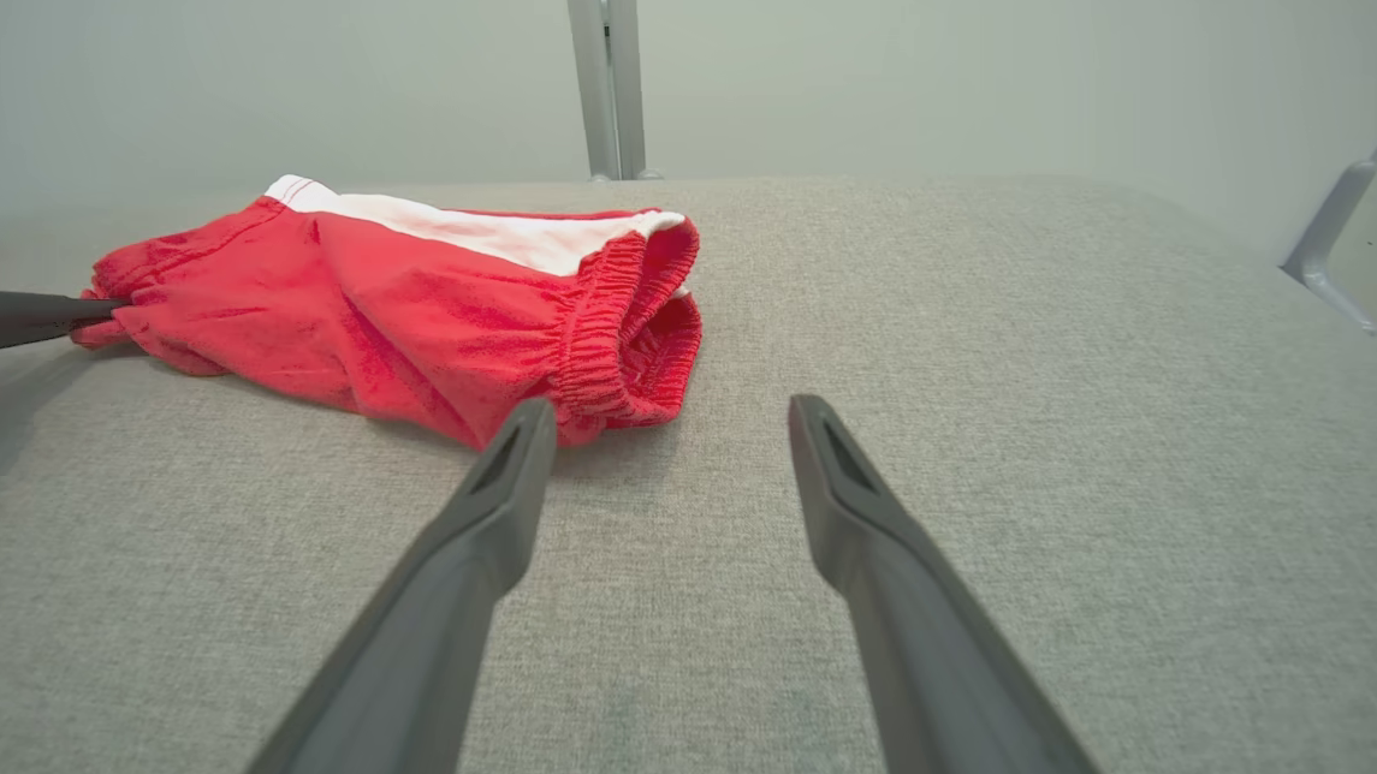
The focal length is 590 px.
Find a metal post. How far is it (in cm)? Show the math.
Location: (597, 59)
Endpoints: (575, 61), (638, 54)
Size in pixels = √((638 − 575)² + (61 − 54)²) = 63 px
Actual size ≈ 6.1 cm
Depth = focal length × actual size ÷ size in pixels = 590 × 6.1 ÷ 63 = 57.1 cm
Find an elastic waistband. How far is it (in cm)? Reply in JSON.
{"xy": [601, 333], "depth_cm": 17.5}
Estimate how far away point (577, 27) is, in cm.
55.0
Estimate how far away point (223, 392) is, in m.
0.252
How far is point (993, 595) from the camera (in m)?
0.173
